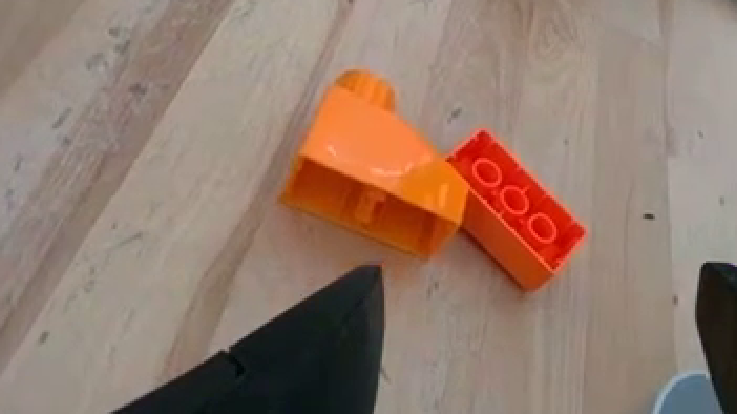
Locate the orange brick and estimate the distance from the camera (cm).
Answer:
[370, 171], 24.2 cm

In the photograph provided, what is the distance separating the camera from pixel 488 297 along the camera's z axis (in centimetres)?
27.2

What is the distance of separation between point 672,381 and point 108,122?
205mm

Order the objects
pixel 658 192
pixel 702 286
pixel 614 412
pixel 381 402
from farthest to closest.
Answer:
pixel 658 192, pixel 614 412, pixel 381 402, pixel 702 286

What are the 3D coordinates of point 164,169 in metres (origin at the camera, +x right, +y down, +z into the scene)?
(-0.070, -0.014, 0.253)

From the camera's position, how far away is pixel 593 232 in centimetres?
30.9

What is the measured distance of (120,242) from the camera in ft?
0.771

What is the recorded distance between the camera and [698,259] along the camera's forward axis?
325 millimetres

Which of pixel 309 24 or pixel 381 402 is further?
pixel 309 24

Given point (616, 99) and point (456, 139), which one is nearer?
point (456, 139)

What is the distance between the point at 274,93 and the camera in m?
0.287

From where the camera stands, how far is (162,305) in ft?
0.751

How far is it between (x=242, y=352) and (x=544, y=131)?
0.919 feet

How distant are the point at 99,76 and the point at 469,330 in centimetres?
16.6

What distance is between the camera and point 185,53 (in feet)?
0.922

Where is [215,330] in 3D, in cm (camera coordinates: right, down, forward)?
(-4.8, 3.9, 23.0)

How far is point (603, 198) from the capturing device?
12.71 inches
